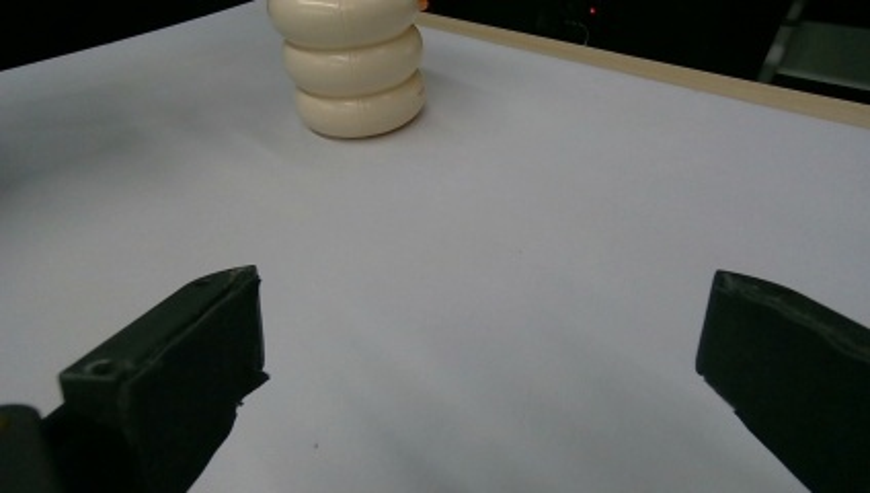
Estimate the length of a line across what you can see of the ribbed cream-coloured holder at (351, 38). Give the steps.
True span: about 8.9 cm
Edge pixels: (288, 68), (417, 68)
Span in pixels = 417 - 288 = 129 px
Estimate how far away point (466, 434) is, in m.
0.167
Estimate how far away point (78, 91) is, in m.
0.446
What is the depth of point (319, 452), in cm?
16.7
